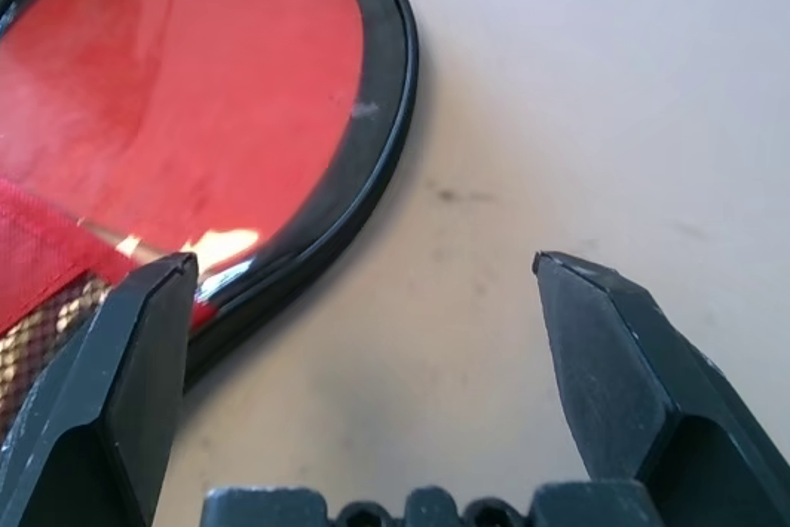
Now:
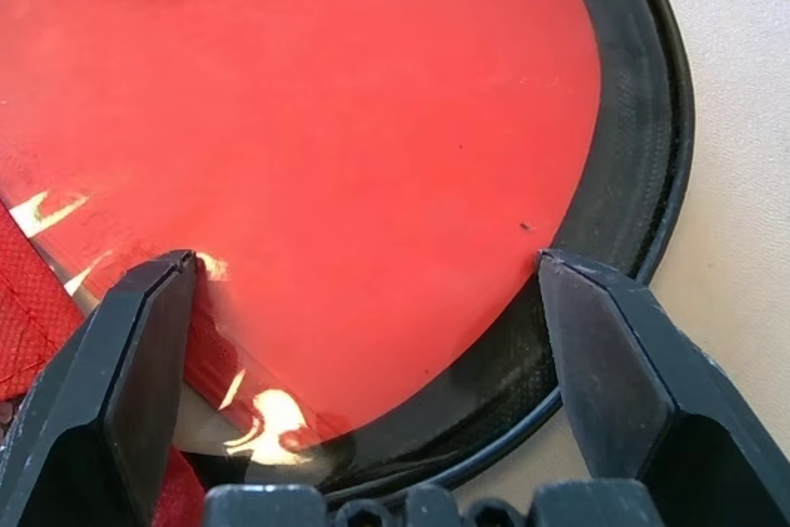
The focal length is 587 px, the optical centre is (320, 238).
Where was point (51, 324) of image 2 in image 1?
[91, 243]
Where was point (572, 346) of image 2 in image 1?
on the gripper
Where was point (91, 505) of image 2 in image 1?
on the gripper
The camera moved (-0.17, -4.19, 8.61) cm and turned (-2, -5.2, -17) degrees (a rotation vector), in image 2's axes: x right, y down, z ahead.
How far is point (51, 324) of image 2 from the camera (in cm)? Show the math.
In image 1: (91, 243)
Lens distortion: small
With the camera's turn undone = (91, 243) rotated by (2, 5.2, 17) degrees = (160, 165)
Disparity in y = 165 - 324 = -159 px
Pixels from centre = 165 - 238 = -73 px
Depth = (focal length * move down - pixels from centre * move ahead) / disparity = (587 * (-4.19) - (-73) * 8.61) / (-159) = (-2459.53 - (-628.53)) / (-159) = -1831 / (-159) = 11.5 cm
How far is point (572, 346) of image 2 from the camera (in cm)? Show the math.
In image 1: it moves with the camera, so can't triangulate
Estimated depth ~ 10.4 cm
